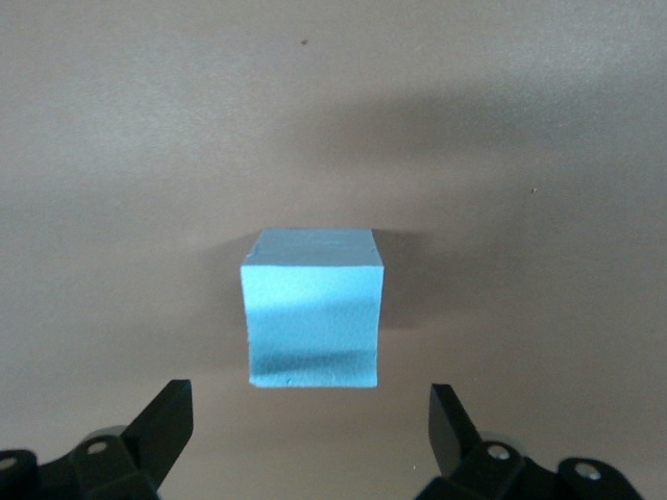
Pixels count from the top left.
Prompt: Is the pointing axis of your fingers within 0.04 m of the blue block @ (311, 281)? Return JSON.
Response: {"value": false}

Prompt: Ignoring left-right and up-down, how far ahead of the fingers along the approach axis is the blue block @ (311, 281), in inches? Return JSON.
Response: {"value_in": 0.3}

